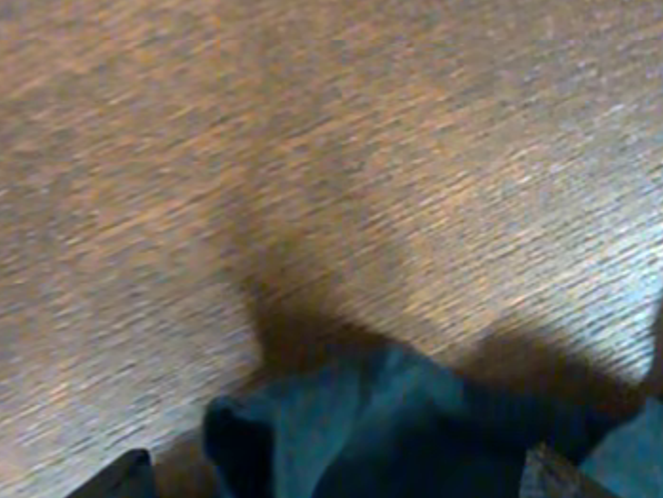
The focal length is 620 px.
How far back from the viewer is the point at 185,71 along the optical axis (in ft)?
0.371

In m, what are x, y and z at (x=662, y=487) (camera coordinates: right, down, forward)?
(0.064, 0.046, 0.117)

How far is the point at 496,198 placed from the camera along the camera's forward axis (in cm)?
11.8

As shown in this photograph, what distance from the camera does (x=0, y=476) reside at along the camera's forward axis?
12.9 centimetres

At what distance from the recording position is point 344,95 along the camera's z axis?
0.114 m

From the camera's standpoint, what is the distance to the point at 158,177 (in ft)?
0.384

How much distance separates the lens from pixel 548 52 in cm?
11.3

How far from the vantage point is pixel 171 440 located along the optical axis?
128 mm

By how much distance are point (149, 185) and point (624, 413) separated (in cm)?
10.7

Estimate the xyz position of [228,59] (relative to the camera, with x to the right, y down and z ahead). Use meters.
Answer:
(-0.019, -0.034, 0.113)

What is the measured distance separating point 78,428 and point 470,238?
88 mm

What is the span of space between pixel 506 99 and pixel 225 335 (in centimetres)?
7.1

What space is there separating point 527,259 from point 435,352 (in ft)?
0.085

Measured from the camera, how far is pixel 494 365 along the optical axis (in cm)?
12.5

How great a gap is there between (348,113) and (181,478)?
82mm

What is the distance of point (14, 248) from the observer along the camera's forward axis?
0.392ft

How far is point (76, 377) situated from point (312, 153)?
0.065 metres

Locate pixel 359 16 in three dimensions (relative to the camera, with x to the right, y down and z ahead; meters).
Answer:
(0.005, -0.042, 0.111)
